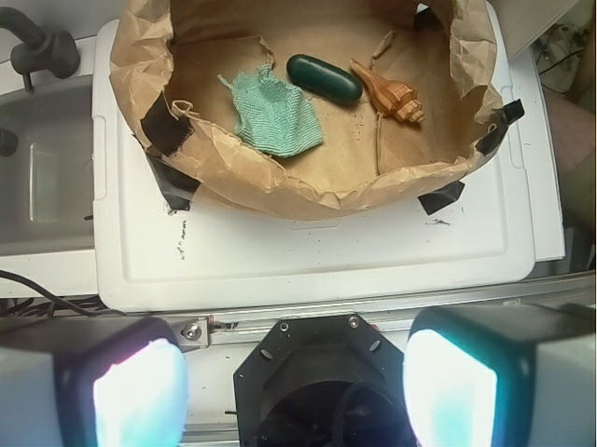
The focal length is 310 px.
(1) I'd like the distance from the camera to the sink located at (46, 176).
Solution: Approximately 36.8 centimetres
(2) I'd like the distance from the camera to the capsule located at (324, 78).
Solution: Approximately 27.3 centimetres
(3) I'd like the distance from the camera to the spot at (57, 18).
Solution: Approximately 27.9 centimetres
(4) I'd like the distance from the camera to the cloth located at (278, 115).
Solution: Approximately 26.5 centimetres
(5) I'd like the distance from the camera to the spot at (492, 32).
Solution: Approximately 18.6 centimetres
(6) I'd like the distance from the camera to the spot at (551, 276).
Solution: Approximately 27.7 centimetres
